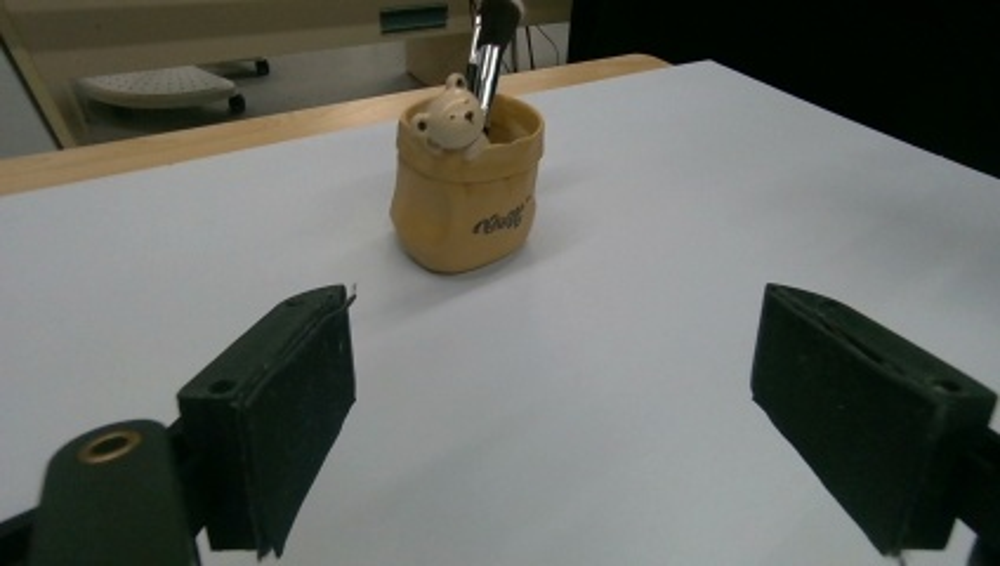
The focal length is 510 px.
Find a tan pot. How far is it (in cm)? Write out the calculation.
Position in the image: (463, 199)
Edges: (398, 177), (534, 189)
Size in the image = √((534 − 398)² + (189 − 177)²) = 137 px
Actual size ≈ 7.4 cm
Distance = focal length × actual size / size in the image = 510 × 7.4 / 137 = 27.5 cm
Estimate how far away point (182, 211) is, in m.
0.316
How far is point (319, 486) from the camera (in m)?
0.195
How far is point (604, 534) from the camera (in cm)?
19.1
